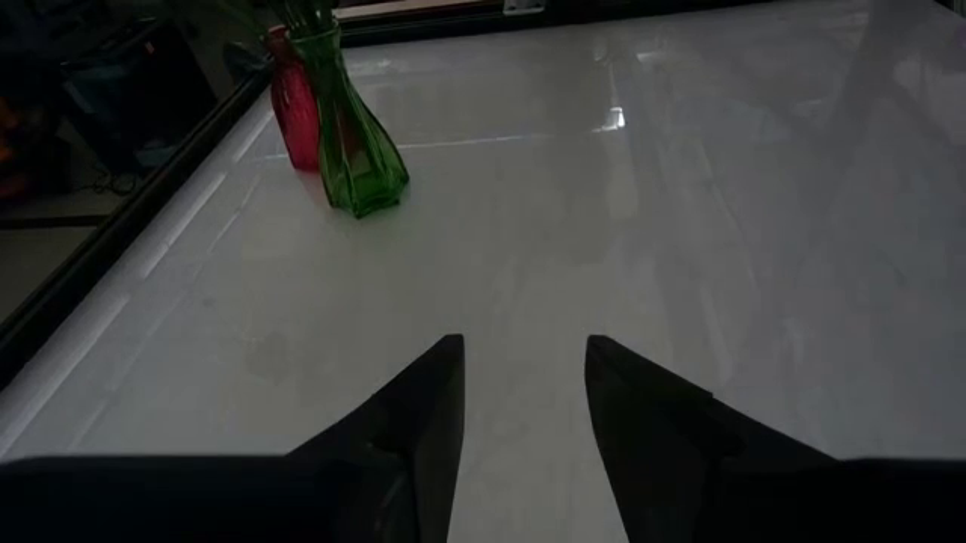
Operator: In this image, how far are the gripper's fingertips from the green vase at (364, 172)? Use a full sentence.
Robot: From the fingertips, the distance to the green vase at (364, 172) comes to 274 mm.
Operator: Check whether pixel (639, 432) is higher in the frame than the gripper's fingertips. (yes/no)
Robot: No.
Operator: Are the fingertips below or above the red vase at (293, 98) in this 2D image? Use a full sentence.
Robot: In the 2D image, the fingertips are below the red vase at (293, 98).
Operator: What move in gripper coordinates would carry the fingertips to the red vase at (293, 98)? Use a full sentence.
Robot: In the gripper frame, the offset from the fingertips to the red vase at (293, 98) is 160 mm to the left, 56 mm up and 301 mm forward.
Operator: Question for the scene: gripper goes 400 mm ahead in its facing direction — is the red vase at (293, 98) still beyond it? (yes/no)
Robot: no
